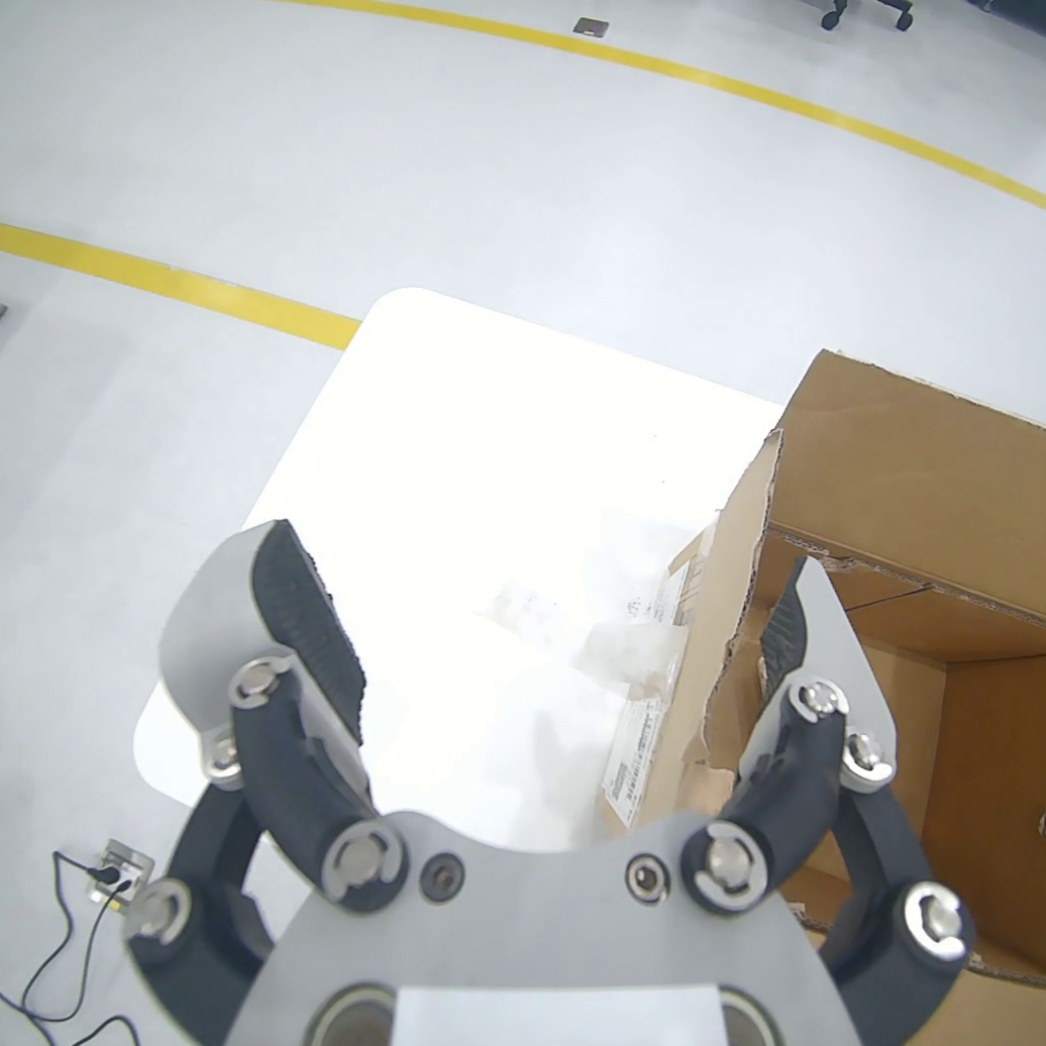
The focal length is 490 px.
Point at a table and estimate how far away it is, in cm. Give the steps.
Location: (448, 506)
Endpoints: (273, 473), (609, 620)
Apparent span = √((609 - 273)² + (620 - 473)²) = 367 px
Physical span ≈ 38.4 cm
Depth = focal length · physical span / apparent span = 490 · 38.4 / 367 = 51.3 cm
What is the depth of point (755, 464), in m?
0.24
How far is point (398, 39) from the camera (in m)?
1.62
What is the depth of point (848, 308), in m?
1.35
